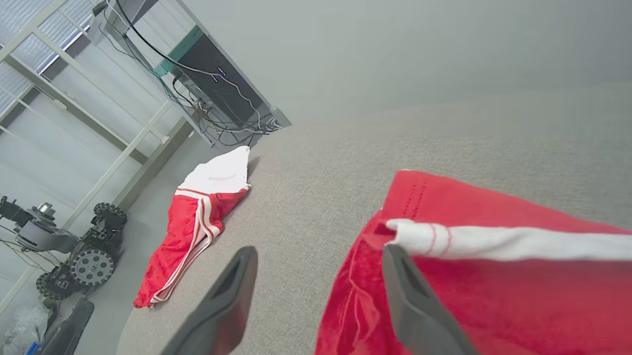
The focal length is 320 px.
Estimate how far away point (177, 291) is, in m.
0.408
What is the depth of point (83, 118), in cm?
201.5
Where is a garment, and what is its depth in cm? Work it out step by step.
Pixel: (210, 193)
Edges: (138, 307), (239, 147)
Apparent size = √((239 − 138)² + (307 − 147)²) = 189 px
True size ≈ 28.0 cm
Distance = focal length × true size ÷ apparent size = 320 × 28.0 ÷ 189 = 47.4 cm
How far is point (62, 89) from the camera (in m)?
1.926
